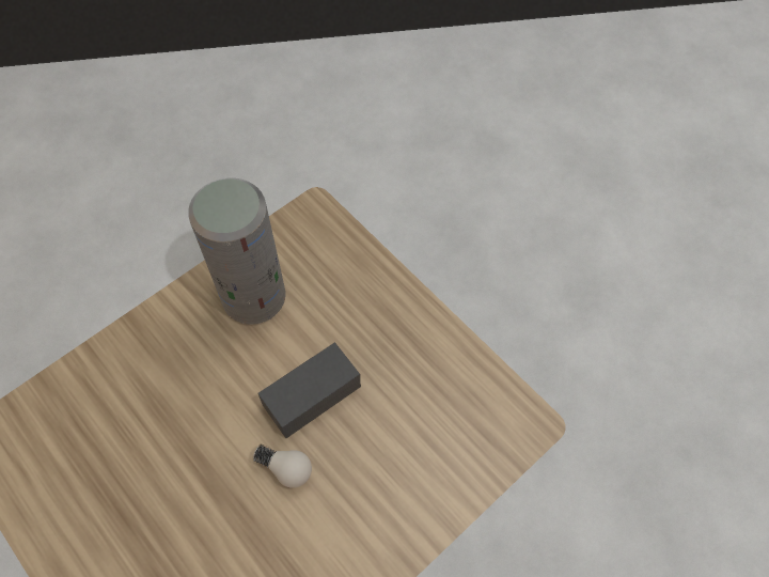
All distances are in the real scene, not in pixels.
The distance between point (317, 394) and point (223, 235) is 14.1cm.
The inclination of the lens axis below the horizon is 61 deg.
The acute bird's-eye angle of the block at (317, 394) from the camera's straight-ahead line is 52 deg.
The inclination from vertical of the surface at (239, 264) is 0 deg.
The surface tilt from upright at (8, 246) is 90 deg.
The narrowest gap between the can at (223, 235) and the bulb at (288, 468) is 10.4cm.
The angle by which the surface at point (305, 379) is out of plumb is 90 deg.
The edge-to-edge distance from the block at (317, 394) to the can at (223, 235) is 5.8cm.
